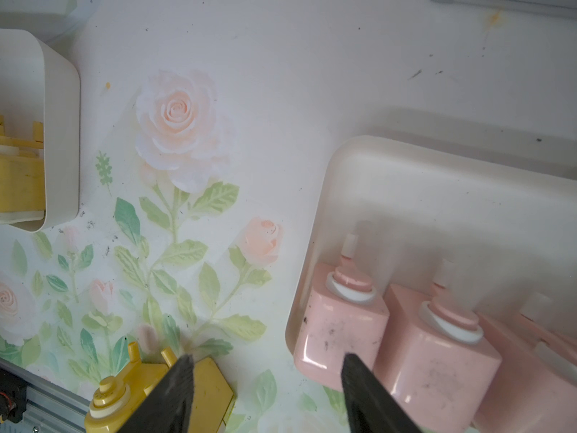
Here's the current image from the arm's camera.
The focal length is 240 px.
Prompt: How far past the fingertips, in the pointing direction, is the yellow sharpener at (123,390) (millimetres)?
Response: 89

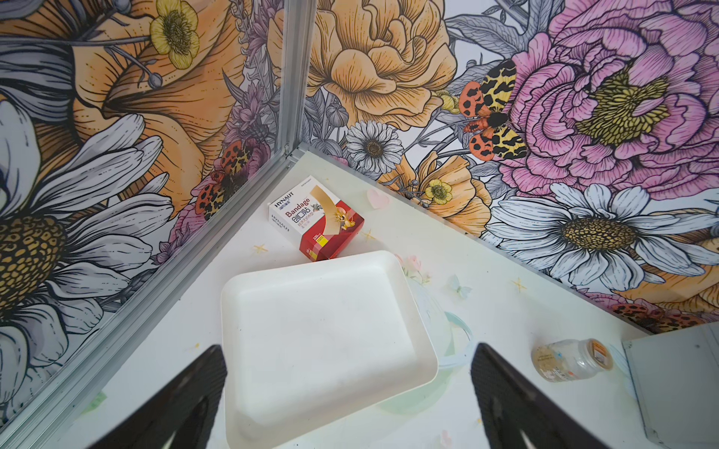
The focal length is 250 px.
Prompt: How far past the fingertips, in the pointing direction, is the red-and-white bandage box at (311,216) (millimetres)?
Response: 316

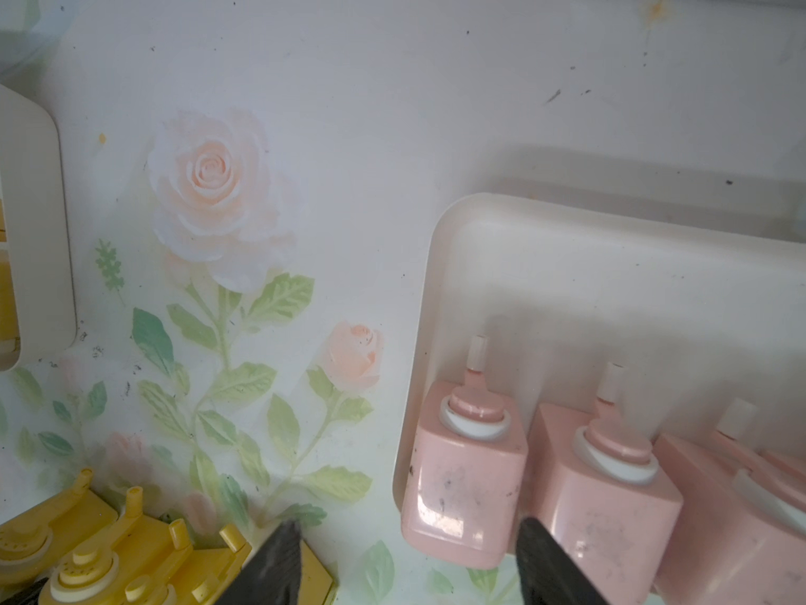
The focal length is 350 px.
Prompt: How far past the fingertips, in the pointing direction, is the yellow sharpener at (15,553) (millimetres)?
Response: 93

